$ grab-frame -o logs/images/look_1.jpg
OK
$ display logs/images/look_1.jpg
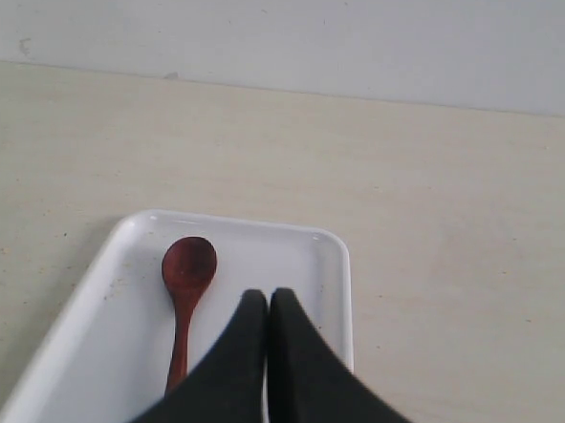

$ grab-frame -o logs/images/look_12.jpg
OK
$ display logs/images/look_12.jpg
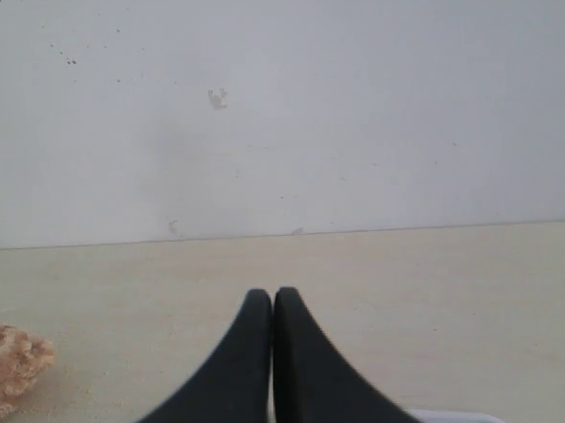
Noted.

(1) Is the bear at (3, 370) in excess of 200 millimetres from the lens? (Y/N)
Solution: Y
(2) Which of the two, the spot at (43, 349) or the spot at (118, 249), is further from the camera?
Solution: the spot at (118, 249)
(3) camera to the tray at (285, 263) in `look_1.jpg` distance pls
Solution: 387 millimetres
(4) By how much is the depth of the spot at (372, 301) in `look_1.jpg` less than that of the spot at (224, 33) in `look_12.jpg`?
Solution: 239 millimetres
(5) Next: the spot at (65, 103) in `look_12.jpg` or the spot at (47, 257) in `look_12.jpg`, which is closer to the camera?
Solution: the spot at (65, 103) in `look_12.jpg`
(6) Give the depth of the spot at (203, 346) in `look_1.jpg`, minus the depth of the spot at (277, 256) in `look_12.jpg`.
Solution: -379 millimetres
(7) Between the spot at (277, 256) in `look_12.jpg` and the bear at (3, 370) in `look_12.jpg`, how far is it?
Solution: 367 millimetres
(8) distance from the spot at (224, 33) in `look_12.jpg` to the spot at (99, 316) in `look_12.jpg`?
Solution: 417 millimetres
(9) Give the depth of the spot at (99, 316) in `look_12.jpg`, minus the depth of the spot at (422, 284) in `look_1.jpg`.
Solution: 275 millimetres
